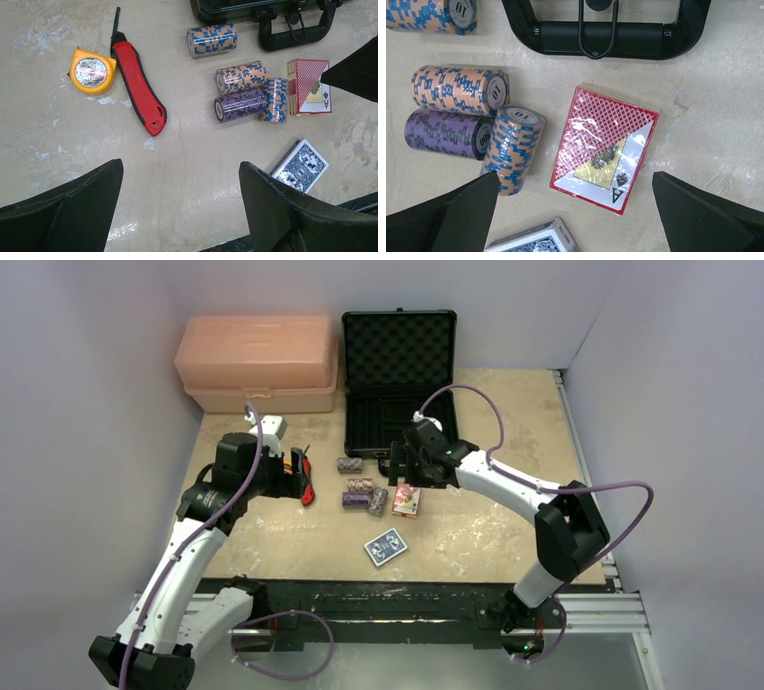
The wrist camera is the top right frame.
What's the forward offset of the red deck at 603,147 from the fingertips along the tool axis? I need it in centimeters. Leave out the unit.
5.1
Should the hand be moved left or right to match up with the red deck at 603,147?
right
